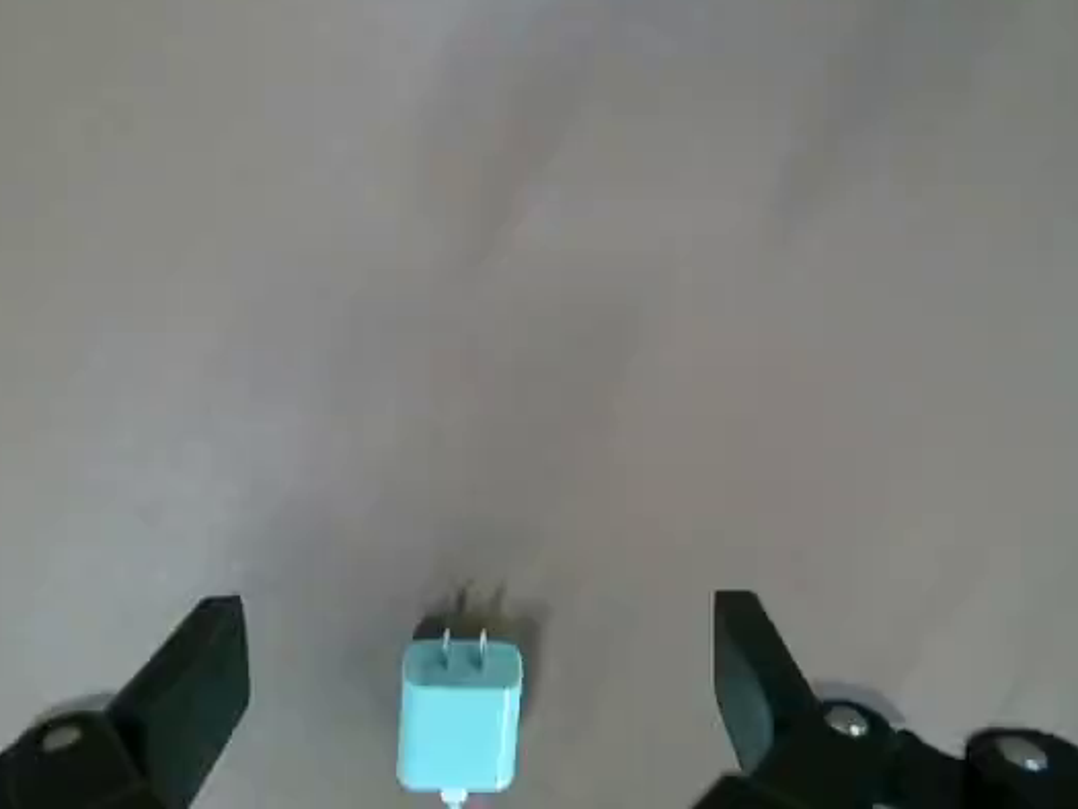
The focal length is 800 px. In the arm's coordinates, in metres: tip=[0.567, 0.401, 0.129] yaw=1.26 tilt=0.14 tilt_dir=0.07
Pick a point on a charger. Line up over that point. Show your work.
Charger: pixel (460, 690)
Going straight down, the gripper lands at: (488, 393)
Offset right in the picture ~ -0.012 m
Offset up in the picture ~ -0.098 m
Picture right, in the arm's axes = (cos(yaw), sin(yaw)) = (cos(1.26), sin(1.26)) = (0.306, 0.952)
Picture up, in the arm's axes = (-sin(yaw), cos(yaw)) = (-0.952, 0.306)
Move = offset right * picture right + offset up * picture up = -0.012 * (0.306, 0.952) + (-0.098) * (-0.952, 0.306) = (0.090, -0.041) m
Goal = tip + move = (0.567, 0.401) + (0.090, -0.041) = (0.657, 0.360) m
Length of the move = sqrt(0.090**2 + (-0.041)**2) = 0.099 m
Lined up before the move (within 0.02 m)? 0.099 >= 0.02, so no
